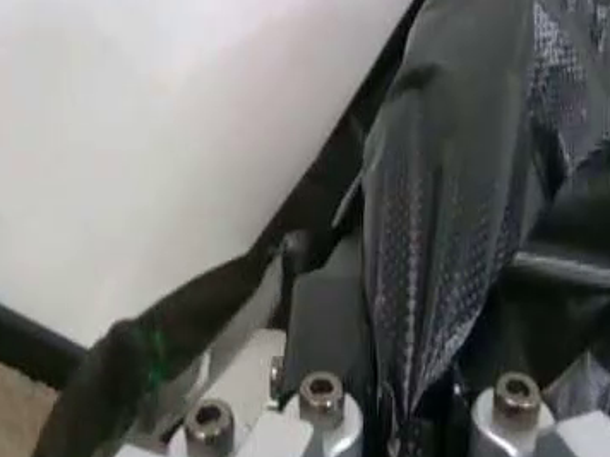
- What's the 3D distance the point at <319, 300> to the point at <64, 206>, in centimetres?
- 39.6 cm
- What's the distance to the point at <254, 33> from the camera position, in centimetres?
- 39.1 cm
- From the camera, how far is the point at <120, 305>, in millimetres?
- 508 mm
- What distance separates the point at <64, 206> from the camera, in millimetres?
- 454 mm
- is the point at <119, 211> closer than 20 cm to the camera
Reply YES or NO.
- NO
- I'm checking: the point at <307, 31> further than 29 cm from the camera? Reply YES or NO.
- YES
